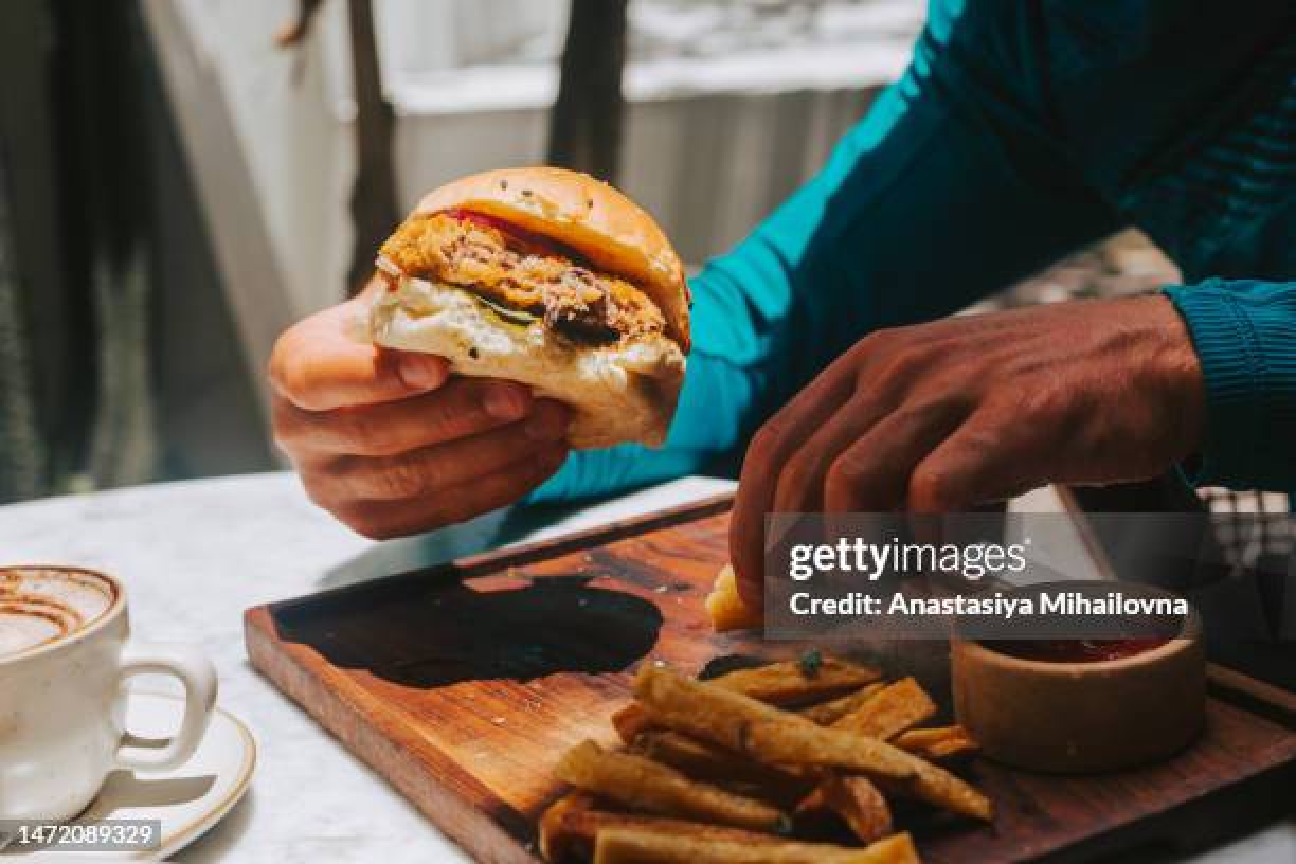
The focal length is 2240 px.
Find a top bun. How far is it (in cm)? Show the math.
Pixel: (579, 227)
Edges: (473, 174), (687, 284)
Span in pixels = √((687 - 473)² + (284 - 174)²) = 241 px
Real span ≈ 7.9 cm
Depth = focal length · real span / span in pixels = 2240 · 7.9 / 241 = 73.4 cm
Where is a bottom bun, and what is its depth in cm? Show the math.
Pixel: (541, 361)
Edges: (373, 303), (674, 409)
Span in pixels = √((674 - 373)² + (409 - 303)²) = 319 px
Real span ≈ 10.2 cm
Depth = focal length · real span / span in pixels = 2240 · 10.2 / 319 = 71.6 cm
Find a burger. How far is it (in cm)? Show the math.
Pixel: (543, 295)
Edges: (399, 227), (682, 367)
Span in pixels = √((682 - 399)² + (367 - 227)²) = 316 px
Real span ≈ 10.2 cm
Depth = focal length · real span / span in pixels = 2240 · 10.2 / 316 = 72.3 cm
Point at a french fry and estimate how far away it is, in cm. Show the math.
Pixel: (797, 738)
Edges: (636, 687), (992, 810)
Span in pixels = √((992 - 636)² + (810 - 687)²) = 377 px
Real span ≈ 9.8 cm
Depth = focal length · real span / span in pixels = 2240 · 9.8 / 377 = 58.2 cm
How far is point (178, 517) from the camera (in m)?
0.86
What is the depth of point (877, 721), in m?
0.60
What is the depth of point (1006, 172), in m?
0.96
